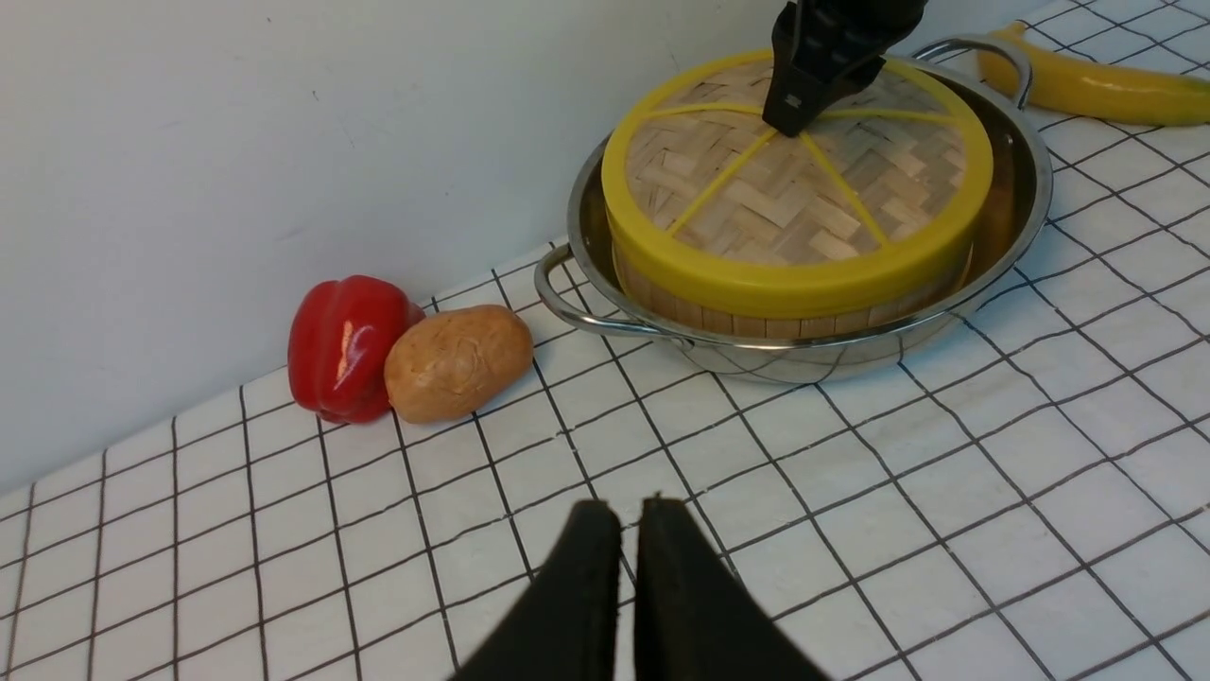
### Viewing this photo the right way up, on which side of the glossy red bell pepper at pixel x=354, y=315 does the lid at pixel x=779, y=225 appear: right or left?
right

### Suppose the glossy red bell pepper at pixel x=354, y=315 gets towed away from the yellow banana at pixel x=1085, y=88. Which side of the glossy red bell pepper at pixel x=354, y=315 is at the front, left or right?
left

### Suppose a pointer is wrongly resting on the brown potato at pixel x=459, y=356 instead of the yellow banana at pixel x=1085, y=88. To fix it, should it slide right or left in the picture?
right

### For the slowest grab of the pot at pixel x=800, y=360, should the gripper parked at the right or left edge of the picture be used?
left

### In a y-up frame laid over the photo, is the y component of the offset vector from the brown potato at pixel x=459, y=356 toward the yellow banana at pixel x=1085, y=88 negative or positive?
positive

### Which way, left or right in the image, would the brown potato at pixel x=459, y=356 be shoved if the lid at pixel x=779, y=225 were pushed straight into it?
left

